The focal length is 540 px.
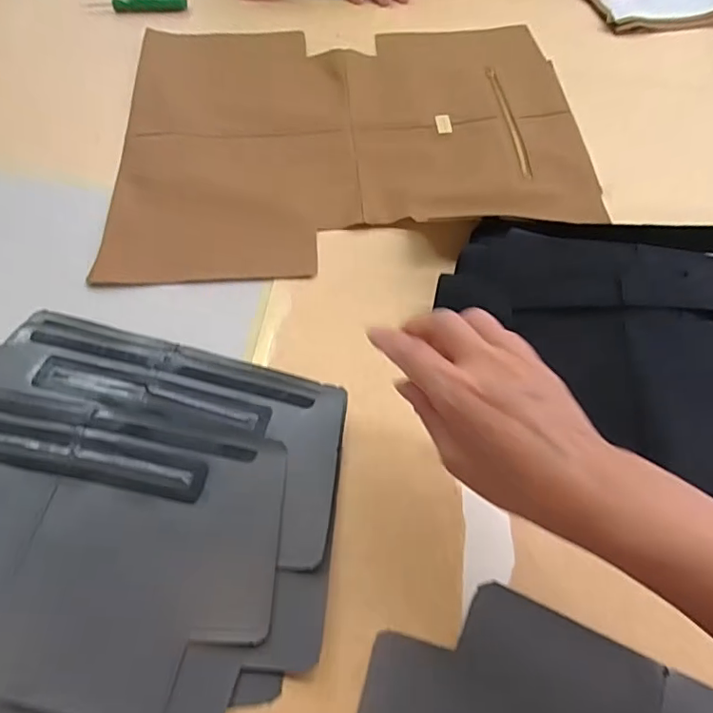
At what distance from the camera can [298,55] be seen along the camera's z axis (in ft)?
1.965

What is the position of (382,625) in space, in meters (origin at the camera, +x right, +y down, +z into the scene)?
(0.015, 0.159, 0.320)

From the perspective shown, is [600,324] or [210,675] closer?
[210,675]

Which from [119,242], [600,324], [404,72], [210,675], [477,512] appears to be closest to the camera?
[210,675]

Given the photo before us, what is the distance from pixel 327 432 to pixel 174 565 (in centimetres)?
12.6

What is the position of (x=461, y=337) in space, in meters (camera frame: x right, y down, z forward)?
(0.058, -0.011, 0.300)

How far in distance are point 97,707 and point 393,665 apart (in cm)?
16.1

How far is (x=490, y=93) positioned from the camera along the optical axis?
22.18 inches

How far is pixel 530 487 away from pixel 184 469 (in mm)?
219

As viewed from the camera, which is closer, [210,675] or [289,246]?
[210,675]

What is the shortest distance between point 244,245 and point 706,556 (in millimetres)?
382

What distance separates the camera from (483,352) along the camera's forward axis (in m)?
0.290

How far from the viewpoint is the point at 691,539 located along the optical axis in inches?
9.18

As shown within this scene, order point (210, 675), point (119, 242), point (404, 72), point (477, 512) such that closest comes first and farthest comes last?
point (210, 675), point (477, 512), point (119, 242), point (404, 72)

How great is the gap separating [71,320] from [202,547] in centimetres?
21.5

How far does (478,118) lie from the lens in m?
0.550

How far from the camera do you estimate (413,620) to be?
0.322 metres

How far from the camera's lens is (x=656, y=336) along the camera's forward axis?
0.396 meters

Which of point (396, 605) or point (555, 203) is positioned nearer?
point (396, 605)

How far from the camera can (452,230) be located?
467 millimetres

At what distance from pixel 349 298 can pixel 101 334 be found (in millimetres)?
196

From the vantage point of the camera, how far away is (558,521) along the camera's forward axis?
10.30 inches

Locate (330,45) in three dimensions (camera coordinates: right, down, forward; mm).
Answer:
(-30, -354, 615)
